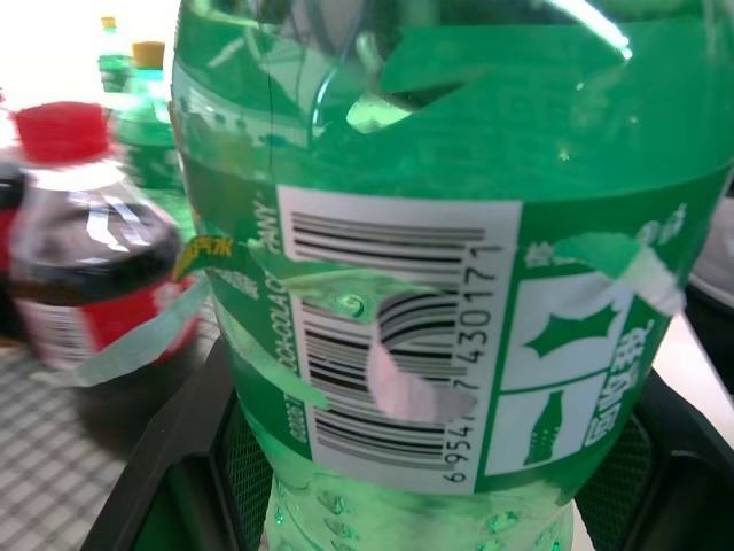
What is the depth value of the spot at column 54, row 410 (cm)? The camera is 23.8 cm from the spot at column 54, row 410.
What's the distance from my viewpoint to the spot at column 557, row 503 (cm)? 6.3 cm.
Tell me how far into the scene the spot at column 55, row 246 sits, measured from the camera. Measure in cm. I'd estimate 15.8 cm.
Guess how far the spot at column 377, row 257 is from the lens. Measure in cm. I'd say 4.6 cm.
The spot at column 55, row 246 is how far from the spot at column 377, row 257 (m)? About 0.158 m, straight-line.
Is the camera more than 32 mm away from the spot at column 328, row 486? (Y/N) Y
